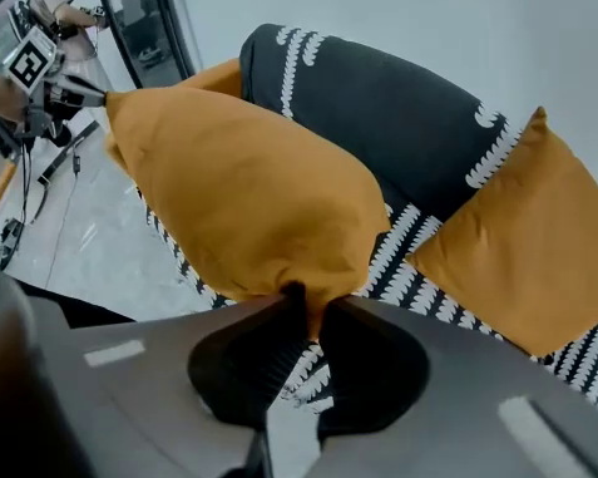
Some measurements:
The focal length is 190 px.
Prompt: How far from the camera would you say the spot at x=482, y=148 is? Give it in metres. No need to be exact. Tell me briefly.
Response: The distance between the lens and the spot at x=482, y=148 is 0.28 m.

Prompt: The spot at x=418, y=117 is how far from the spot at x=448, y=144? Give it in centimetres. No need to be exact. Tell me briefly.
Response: Measured point to point, the spot at x=448, y=144 and the spot at x=418, y=117 are 10 cm apart.

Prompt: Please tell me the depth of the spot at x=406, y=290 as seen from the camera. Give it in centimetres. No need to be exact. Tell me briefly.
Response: The spot at x=406, y=290 is at a depth of 40 cm.

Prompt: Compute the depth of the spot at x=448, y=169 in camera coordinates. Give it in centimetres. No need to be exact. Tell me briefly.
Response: The spot at x=448, y=169 appears at a camera distance of 36 cm.

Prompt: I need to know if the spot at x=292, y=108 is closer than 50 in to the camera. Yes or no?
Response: yes

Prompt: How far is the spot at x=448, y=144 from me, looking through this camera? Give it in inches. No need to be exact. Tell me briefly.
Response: The spot at x=448, y=144 sits 13 in from the camera.

